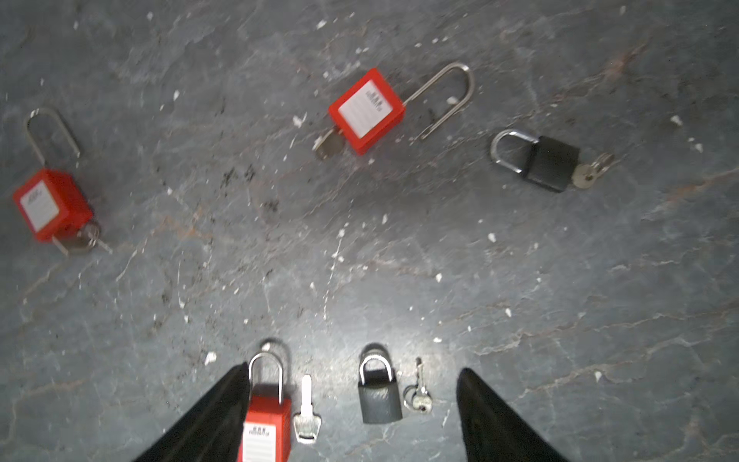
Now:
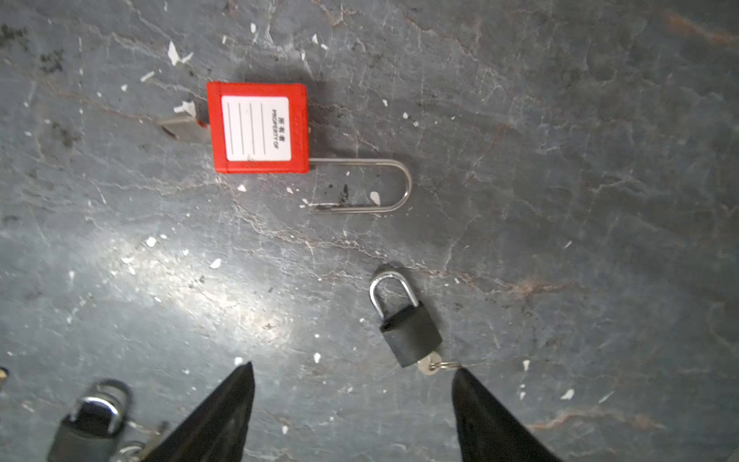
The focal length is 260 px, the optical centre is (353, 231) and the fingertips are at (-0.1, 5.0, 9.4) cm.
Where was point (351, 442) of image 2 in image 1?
[571, 290]
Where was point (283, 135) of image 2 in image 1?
[380, 100]
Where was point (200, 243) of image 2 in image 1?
[368, 213]
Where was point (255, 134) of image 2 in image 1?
[365, 113]
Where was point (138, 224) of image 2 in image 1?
[329, 227]
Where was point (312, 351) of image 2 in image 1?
[485, 234]
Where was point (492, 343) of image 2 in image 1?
[627, 126]
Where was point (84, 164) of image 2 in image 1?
[287, 214]
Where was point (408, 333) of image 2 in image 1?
[546, 164]
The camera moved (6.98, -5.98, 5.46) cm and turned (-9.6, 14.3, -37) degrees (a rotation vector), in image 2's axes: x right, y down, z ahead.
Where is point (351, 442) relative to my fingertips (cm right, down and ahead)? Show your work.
Match in image 1: (571, 290)
Lens distortion: small, but non-square pixels can throw off triangulation
Depth by eye ≈ 18.9 cm
Right of the camera ≈ -0.1 cm
Down from the camera ≈ 14.4 cm
Offset = (right, down, depth) - fingertips = (-0.1, 14.4, 18.9) - (-0.1, 5.0, 9.4) = (0.0, 9.4, 9.5) cm
Between the fingers? no
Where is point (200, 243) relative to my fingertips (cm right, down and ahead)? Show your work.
Match in image 1: (368, 213)
Lens distortion: small
Corrected for the turn = (368, 213) rotated by (9.6, -14.3, 37) degrees = (329, 163)
Disparity in x = 329 - 200 = 129 px
Pixels from centre = 329 - 353 = -24 px
Depth = (focal length * move right - pixels from centre * move ahead) / disparity = (260 * 6.98 - (-24) * 5.46) / 129 = (1814.8 - (-131.04)) / 129 = 1945.84 / 129 = 15.1 cm
Right of the camera = (x - centre x) * depth / focal length = (200 - 353) * 15.1 / 260 = -8.9 cm
Down from the camera = (y - centre y) * depth / focal length = (243 - 231) * 15.1 / 260 = 0.7 cm
Offset = (right, down, depth) - fingertips = (-8.9, 0.7, 15.1) - (-0.1, 5.0, 9.4) = (-8.8, -4.3, 5.7) cm
Between the fingers? no
